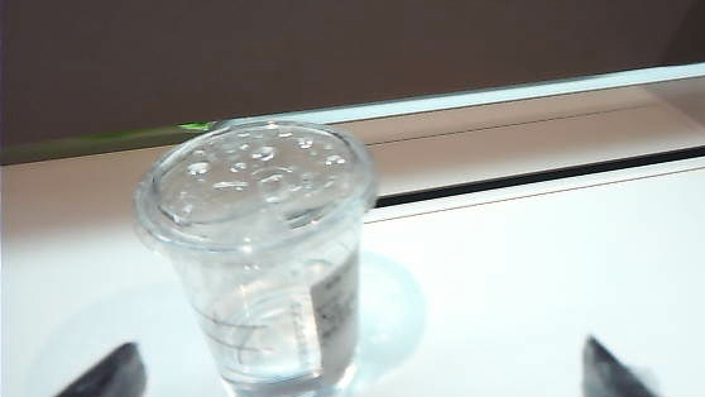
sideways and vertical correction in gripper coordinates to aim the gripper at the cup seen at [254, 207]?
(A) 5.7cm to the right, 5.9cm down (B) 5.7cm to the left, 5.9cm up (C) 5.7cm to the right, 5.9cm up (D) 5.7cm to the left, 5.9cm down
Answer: (D) 5.7cm to the left, 5.9cm down
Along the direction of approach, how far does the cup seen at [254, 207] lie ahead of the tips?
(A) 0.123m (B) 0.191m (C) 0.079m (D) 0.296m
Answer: (A) 0.123m
